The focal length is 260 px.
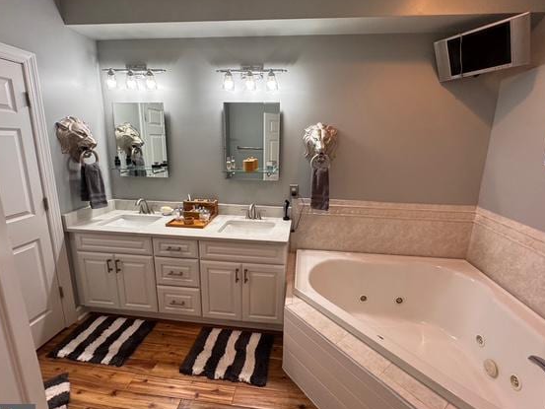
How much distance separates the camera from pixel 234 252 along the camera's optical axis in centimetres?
207

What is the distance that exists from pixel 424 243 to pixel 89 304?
9.89 feet

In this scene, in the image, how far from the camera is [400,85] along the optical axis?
2079 millimetres

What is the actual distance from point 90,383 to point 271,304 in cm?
131

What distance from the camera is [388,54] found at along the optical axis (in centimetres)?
204

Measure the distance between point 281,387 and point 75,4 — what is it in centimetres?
318

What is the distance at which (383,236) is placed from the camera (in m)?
2.37

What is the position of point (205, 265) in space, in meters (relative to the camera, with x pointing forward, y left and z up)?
(2.13, 0.54, -0.49)

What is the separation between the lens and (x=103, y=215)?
2503mm

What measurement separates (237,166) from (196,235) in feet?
2.44

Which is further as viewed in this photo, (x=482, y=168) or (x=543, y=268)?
(x=482, y=168)

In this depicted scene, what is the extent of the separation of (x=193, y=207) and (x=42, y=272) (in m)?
1.20

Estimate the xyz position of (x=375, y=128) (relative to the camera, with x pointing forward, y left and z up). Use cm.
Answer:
(219, -89, 66)

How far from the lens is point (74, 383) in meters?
1.78

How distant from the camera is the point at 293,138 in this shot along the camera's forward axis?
7.56 ft

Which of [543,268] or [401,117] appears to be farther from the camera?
[401,117]

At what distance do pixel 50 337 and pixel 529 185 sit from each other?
369 cm

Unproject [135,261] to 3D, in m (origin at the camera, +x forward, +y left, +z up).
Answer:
(2.19, 1.14, -0.47)

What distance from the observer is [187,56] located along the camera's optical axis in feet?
7.40

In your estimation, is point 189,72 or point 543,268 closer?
point 543,268

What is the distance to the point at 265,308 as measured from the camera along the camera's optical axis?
2149mm
